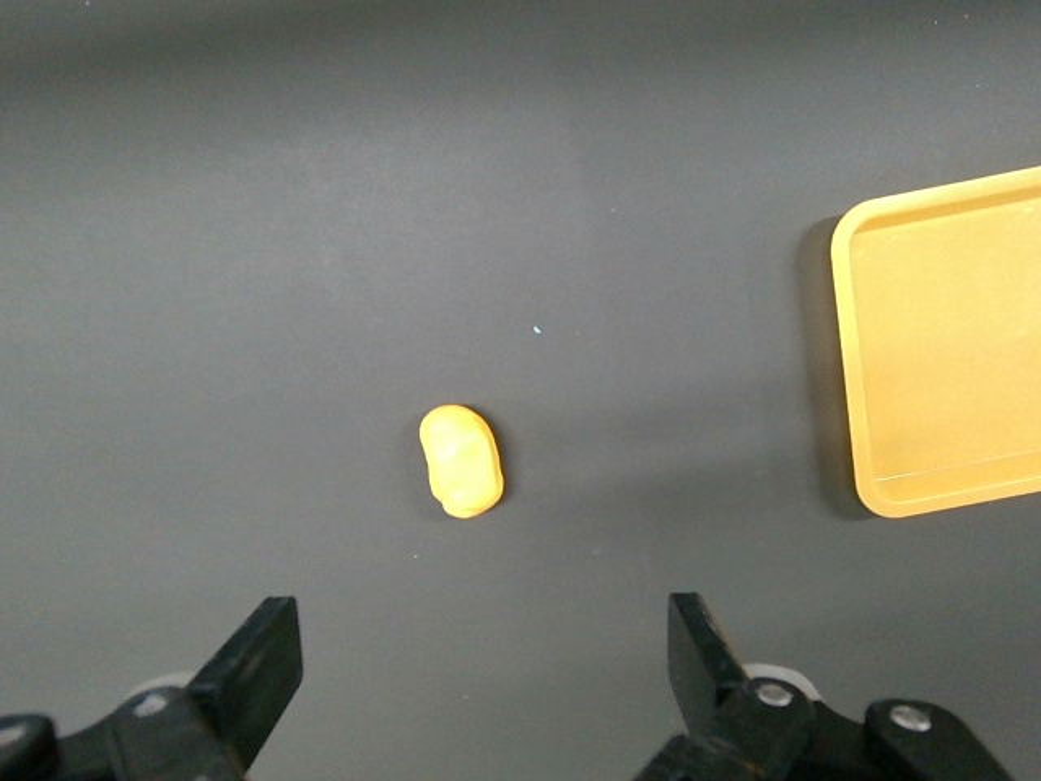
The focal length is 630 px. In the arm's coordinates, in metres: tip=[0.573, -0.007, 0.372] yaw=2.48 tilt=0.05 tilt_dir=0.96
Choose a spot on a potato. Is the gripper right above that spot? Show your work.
Potato: at (462, 461)
Spot straight below the gripper: (512, 411)
Gap right in the picture ≈ -0.039 m
Gap up in the picture ≈ -0.032 m
Picture right, in the arm's axes = (cos(yaw), sin(yaw)) = (cos(2.48), sin(2.48)) = (-0.789, 0.614)
Picture up, in the arm's axes = (-sin(yaw), cos(yaw)) = (-0.614, -0.789)
Move = gap right × picture right + gap up × picture up = -0.039 × (-0.789, 0.614) + (-0.032) × (-0.614, -0.789) = (0.050, 0.001) m
Goal = tip + move = (0.573, -0.007) + (0.050, 0.001) = (0.623, -0.006) m
Length of the move = √(0.050² + 0.001²) = 0.050 m
Lined up (within 0.02 m)? 0.050 ≥ 0.02, so no
